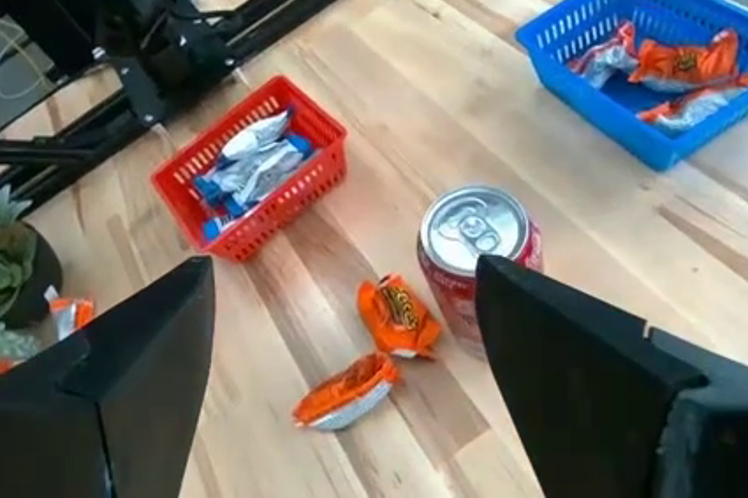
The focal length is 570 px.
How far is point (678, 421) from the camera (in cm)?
5.7
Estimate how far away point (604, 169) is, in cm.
42.2
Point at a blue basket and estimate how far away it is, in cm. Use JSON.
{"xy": [678, 14], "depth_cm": 42.9}
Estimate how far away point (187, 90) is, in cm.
63.6
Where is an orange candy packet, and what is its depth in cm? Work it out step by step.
Position in the image: (403, 328)
Edges: (367, 281), (423, 356)
Apparent span = sqrt((423 - 367)^2 + (356 - 281)^2) = 94 px
True span: about 6.6 cm
Distance = focal length * true span / apparent span = 570 * 6.6 / 94 = 40.0 cm
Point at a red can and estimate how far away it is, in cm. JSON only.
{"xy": [477, 224], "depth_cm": 29.9}
